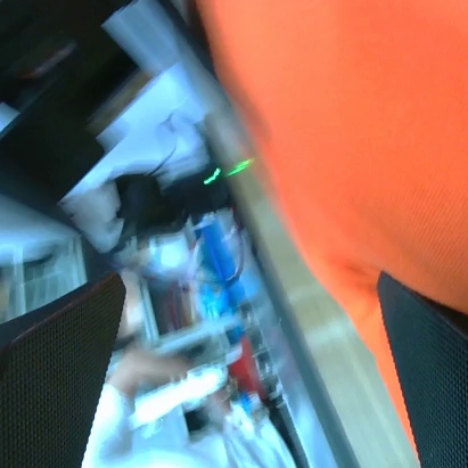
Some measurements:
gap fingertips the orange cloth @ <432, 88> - 8.2cm
